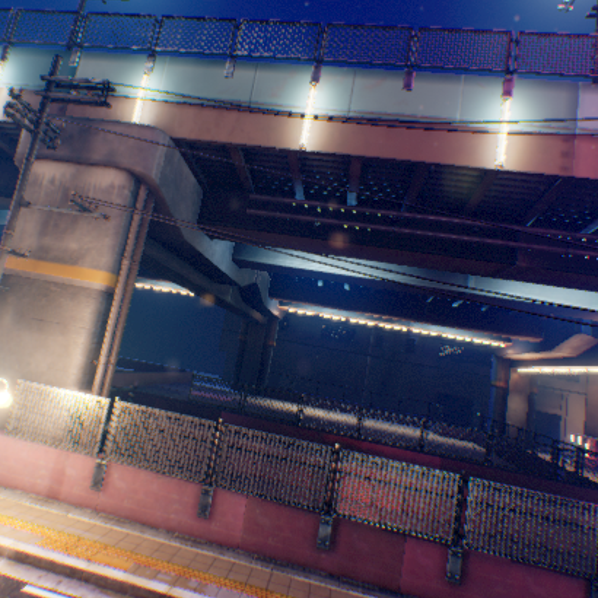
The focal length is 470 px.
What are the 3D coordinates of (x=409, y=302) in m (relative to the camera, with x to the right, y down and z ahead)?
(7.20, 0.15, 31.69)

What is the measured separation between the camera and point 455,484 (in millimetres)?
8871

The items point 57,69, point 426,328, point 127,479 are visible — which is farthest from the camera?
point 426,328

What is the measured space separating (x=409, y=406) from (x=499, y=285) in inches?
1317

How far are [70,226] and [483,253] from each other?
1237 cm

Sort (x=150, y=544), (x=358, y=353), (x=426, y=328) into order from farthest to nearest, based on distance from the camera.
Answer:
(x=358, y=353), (x=426, y=328), (x=150, y=544)

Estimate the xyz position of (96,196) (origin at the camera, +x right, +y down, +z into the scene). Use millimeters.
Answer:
(-5471, -2794, 12085)

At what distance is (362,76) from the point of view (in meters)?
12.7

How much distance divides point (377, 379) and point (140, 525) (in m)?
45.6

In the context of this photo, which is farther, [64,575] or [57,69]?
[57,69]

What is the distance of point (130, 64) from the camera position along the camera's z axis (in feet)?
44.0

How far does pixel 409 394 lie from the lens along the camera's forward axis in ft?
170

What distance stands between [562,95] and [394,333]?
43866 mm

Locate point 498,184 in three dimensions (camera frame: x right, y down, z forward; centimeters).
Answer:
(550, -323, 1332)

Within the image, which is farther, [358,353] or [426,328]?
[358,353]

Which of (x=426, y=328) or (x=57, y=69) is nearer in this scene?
(x=57, y=69)

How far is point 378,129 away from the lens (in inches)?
491

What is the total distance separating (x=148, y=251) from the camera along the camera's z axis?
15865 millimetres

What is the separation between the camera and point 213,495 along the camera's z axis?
935 centimetres

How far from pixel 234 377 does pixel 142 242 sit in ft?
100

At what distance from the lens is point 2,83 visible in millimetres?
13752

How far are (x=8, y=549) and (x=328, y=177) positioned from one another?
12.0 metres

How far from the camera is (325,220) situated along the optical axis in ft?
50.6
